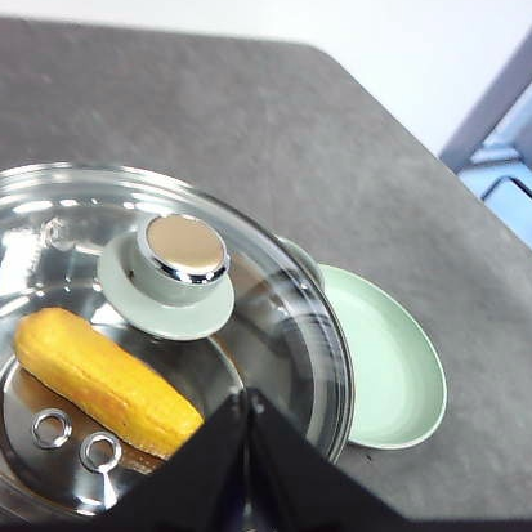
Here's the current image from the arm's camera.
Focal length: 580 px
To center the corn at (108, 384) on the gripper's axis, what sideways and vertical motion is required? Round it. You'd move 0.08 meters left and 0.09 meters down.
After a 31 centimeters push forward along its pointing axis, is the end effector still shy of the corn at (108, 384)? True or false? False
